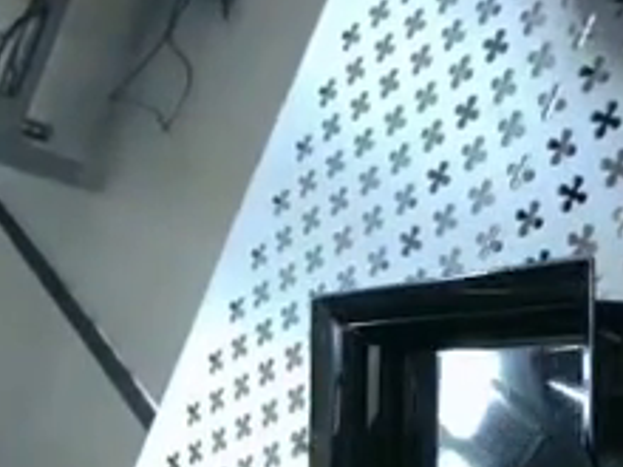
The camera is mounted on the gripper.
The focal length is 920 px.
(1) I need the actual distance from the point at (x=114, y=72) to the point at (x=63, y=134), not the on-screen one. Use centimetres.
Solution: 27cm
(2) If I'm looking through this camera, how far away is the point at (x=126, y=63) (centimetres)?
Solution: 270cm
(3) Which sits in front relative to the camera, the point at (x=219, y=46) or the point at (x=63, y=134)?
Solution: The point at (x=219, y=46)
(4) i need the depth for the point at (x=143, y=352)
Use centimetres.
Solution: 218cm
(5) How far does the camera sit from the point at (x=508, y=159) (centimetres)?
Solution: 19cm
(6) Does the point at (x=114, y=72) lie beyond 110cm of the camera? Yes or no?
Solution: Yes
